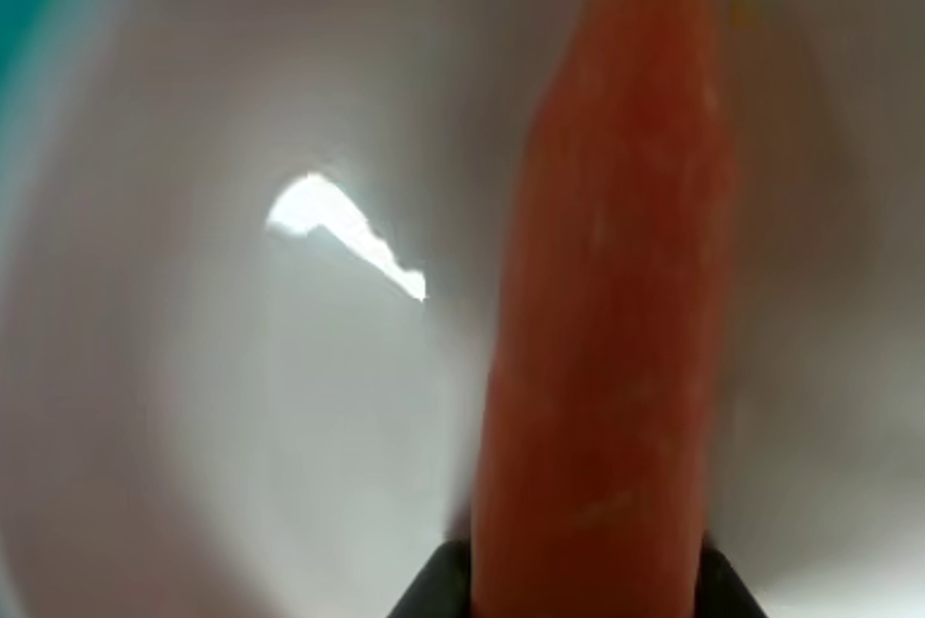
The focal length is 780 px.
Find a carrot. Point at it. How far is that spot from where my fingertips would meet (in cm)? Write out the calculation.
Where the fingertips would meet: at (571, 587), depth ≈ 9.5 cm
Carrot: at (589, 474), depth ≈ 7.1 cm
Forward = object depth - fingertip depth = 7.1 - 9.5 = -2.4 cm
Right of the fingertips ≈ 0.2 cm
Down from the fingertips ≈ -1.9 cm
Distance = √(forward² + right² + down²) = √((-2.4)² + 0.2² + (-1.9)²) = 3.1 cm
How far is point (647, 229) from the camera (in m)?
0.068
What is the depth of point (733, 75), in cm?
6.5
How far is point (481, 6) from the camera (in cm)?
6.1
